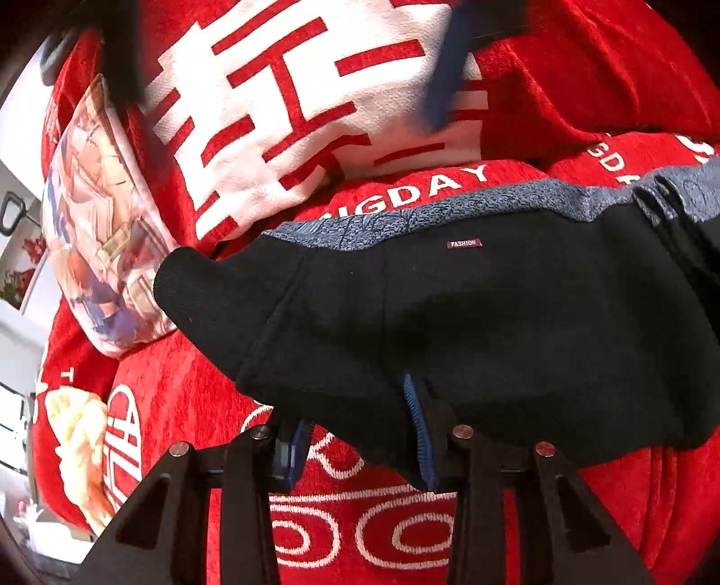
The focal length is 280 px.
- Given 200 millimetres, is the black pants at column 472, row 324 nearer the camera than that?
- yep
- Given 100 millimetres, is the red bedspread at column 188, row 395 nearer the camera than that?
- nope
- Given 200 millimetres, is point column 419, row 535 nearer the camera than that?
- yep
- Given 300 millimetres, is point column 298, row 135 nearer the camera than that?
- yep
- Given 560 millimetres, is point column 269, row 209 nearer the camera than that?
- yep
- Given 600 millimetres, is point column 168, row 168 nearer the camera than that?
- yep
